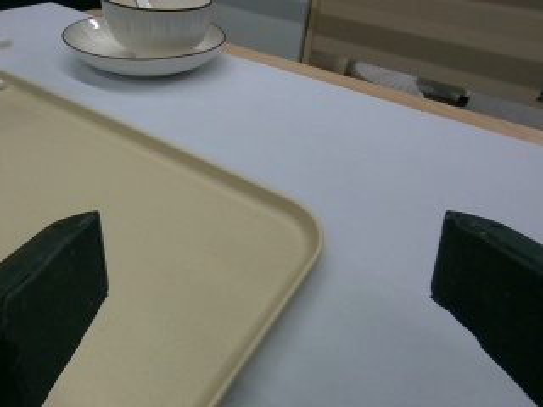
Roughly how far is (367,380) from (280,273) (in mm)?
65

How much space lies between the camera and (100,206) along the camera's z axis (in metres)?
0.22

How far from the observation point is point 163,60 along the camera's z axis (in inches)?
13.61

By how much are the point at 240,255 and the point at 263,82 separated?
253 millimetres

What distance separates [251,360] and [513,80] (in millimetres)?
1366

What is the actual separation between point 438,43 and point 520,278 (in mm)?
1370

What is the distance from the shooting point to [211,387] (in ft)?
0.49

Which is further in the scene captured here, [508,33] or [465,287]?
[508,33]

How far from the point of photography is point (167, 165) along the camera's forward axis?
0.26 metres

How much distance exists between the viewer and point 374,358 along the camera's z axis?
17.3cm

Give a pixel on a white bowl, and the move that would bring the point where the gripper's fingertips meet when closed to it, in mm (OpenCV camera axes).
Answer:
(158, 21), offset (-105, -179, 225)

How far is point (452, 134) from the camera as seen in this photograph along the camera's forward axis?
354 millimetres

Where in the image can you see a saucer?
(129, 56)

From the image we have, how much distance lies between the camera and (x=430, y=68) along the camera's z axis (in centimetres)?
130.0

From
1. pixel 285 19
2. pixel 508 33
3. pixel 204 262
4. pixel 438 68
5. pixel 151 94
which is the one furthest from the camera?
pixel 285 19

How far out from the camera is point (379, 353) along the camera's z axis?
6.90 inches

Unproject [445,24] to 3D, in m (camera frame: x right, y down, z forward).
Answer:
(0.539, -0.560, 1.200)

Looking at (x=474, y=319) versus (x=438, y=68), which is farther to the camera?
(x=438, y=68)

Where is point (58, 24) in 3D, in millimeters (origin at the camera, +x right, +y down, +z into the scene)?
(-303, -255, 494)
